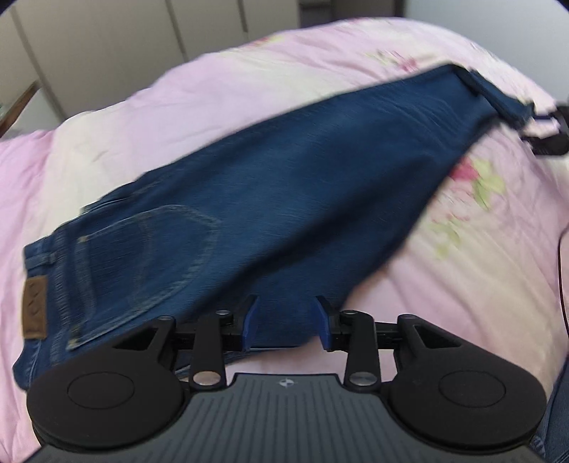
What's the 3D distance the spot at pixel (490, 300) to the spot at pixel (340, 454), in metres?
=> ~0.253 m
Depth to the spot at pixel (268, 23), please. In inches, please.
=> ~53.1 in
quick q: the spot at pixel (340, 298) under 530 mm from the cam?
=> yep
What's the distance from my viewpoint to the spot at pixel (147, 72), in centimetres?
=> ~122.2 cm
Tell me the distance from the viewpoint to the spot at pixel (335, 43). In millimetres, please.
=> ~490 mm
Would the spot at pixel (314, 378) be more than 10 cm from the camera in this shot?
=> nope
